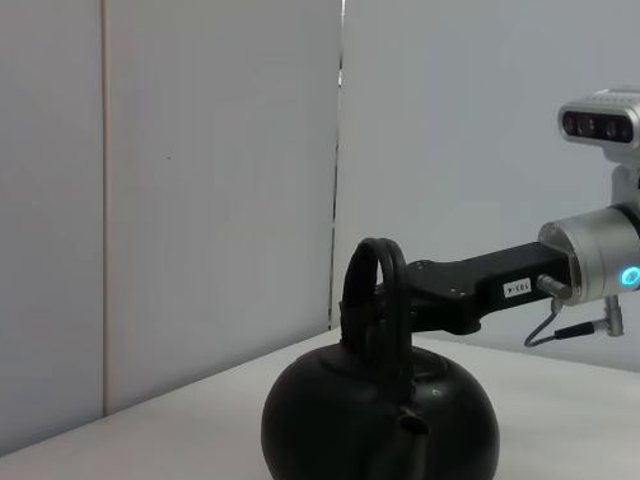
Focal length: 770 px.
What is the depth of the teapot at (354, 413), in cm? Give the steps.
Actual size: about 11.5 cm
Edge pixels: (268, 466), (446, 359)
Apparent size = sqrt((446 - 268)^2 + (466 - 359)^2) = 208 px
Distance from the camera = focal length * actual size / apparent size = 770 * 11.5 / 208 = 42.6 cm
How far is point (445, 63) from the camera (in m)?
0.863
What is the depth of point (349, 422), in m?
0.395
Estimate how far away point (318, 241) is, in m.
0.920
